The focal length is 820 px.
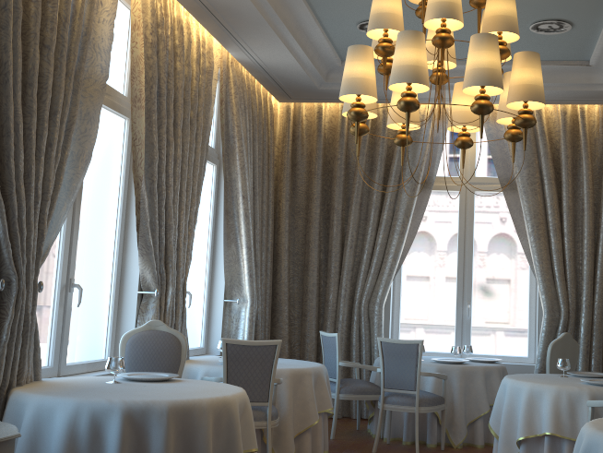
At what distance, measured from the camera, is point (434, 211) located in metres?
17.2

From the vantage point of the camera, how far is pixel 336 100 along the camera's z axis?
10643 mm

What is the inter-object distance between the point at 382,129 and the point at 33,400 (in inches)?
268

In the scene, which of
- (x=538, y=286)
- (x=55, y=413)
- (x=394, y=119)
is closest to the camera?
(x=55, y=413)

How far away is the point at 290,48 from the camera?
8700 millimetres

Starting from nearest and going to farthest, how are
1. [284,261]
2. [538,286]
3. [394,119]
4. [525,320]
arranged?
[394,119]
[538,286]
[284,261]
[525,320]

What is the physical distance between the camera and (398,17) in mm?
5387

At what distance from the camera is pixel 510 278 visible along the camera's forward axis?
659 inches

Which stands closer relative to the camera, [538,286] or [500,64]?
[500,64]

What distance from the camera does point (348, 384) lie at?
8848 millimetres

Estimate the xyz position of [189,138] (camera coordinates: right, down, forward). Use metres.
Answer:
(-1.06, -0.83, 7.83)

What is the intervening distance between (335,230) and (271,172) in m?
1.12

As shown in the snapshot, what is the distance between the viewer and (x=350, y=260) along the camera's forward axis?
10.5 metres

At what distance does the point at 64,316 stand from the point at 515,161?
6.03 metres

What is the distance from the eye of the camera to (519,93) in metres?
5.21

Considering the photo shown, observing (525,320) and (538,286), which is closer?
(538,286)

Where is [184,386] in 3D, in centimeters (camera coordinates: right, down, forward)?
(-76, 104, 547)

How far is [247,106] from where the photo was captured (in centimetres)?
955

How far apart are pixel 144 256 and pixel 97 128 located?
4.72 feet

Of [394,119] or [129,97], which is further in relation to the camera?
[129,97]

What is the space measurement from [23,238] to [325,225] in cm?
607

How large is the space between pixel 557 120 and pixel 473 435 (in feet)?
13.9

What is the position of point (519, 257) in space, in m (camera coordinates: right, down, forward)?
(4.53, 0.65, 16.73)
